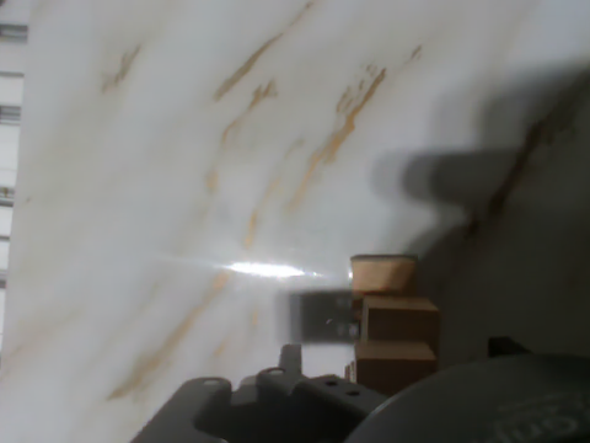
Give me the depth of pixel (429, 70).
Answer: Approximately 29.4cm.
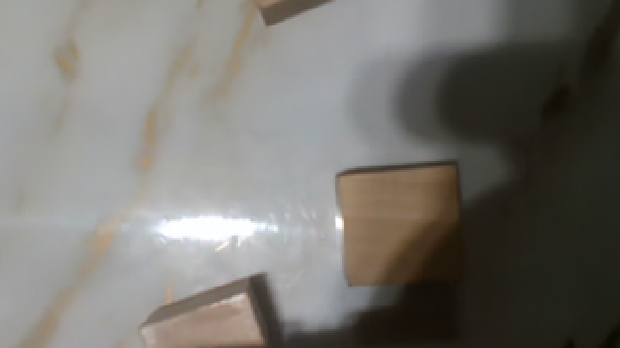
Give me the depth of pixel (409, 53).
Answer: Approximately 25.1cm.
